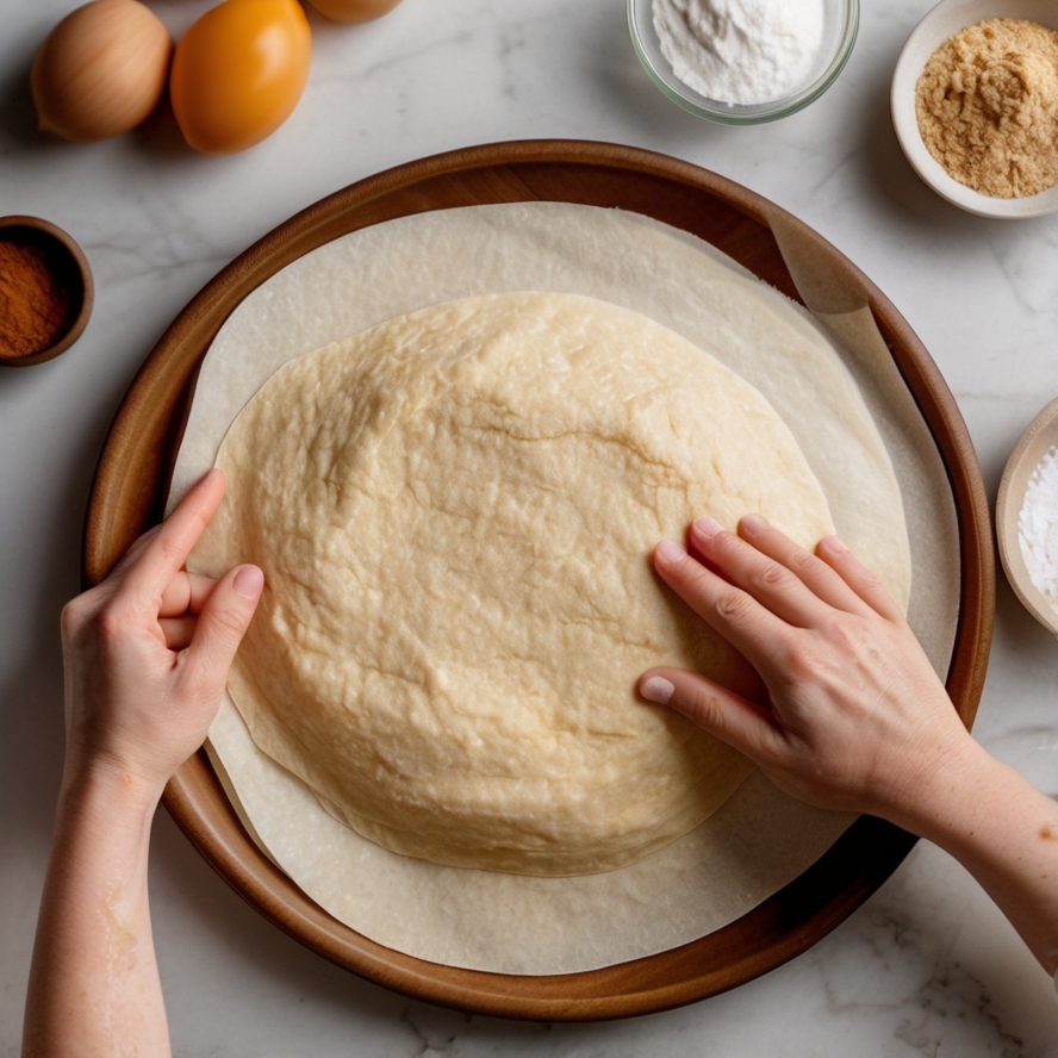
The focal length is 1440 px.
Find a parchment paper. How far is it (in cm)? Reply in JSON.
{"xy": [826, 441], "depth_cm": 68.4}
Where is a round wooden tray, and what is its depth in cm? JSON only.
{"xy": [505, 184], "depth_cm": 68.5}
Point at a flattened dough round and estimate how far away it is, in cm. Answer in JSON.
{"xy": [496, 574], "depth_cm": 64.1}
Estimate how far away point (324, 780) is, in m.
0.675
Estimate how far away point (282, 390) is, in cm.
67.8
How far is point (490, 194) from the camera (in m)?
0.687
